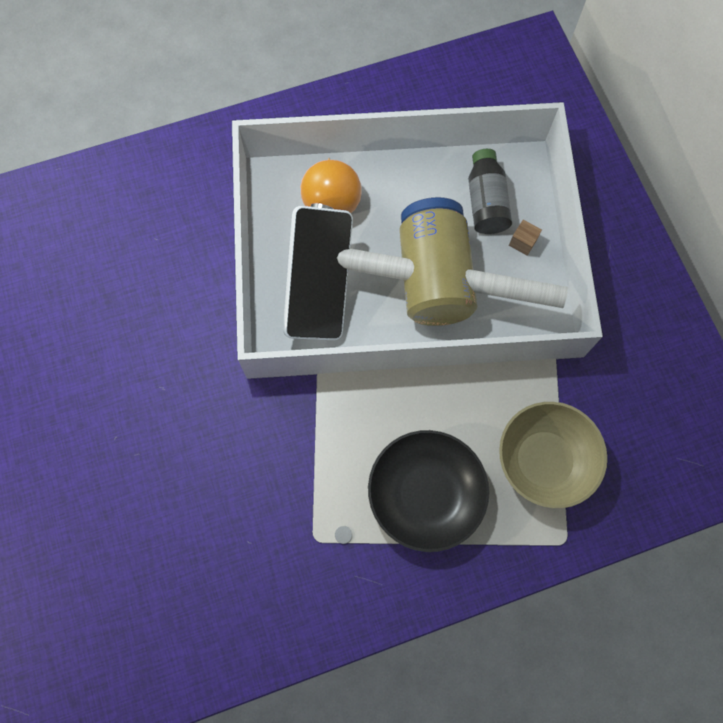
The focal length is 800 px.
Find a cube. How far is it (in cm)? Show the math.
Pixel: (525, 237)
Edges: (517, 250), (532, 224)
Size in pixels = sqrt((532 - 517)^2 + (250 - 224)^2) = 30 px
Physical size: about 3.6 cm
Depth = focal length * physical size / size in pixels = 800 * 3.6 / 30 = 96.0 cm
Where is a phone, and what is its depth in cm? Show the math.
Pixel: (317, 273)
Edges: (311, 338), (323, 208)
Size in pixels = sqrt((323 - 311)^2 + (338 - 208)^2) = 131 px
Physical size: about 14.8 cm
Depth = focal length * physical size / size in pixels = 800 * 14.8 / 131 = 90.4 cm
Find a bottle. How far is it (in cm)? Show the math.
Pixel: (489, 194)
Edges: (483, 149), (494, 233)
Size in pixels = sqrt((494 - 483)^2 + (233 - 149)^2) = 85 px
Physical size: about 10.5 cm
Depth = focal length * physical size / size in pixels = 800 * 10.5 / 85 = 98.8 cm
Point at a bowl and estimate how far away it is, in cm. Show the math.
Pixel: (428, 491)
Edges: (368, 490), (489, 490)
Size in pixels = 489 - 368 = 121 px
Physical size: about 13.2 cm
Depth = focal length * physical size / size in pixels = 800 * 13.2 / 121 = 87.3 cm
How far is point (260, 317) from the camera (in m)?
0.956
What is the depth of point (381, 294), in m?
0.966
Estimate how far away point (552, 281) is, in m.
0.973
